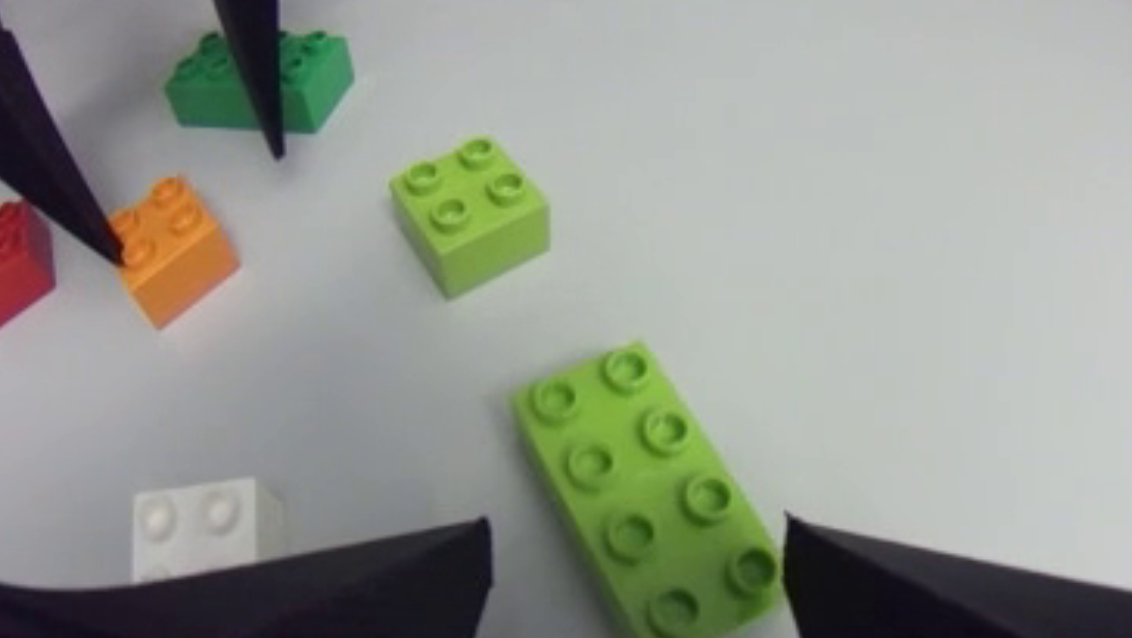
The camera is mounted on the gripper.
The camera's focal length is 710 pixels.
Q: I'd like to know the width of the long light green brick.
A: 32 mm
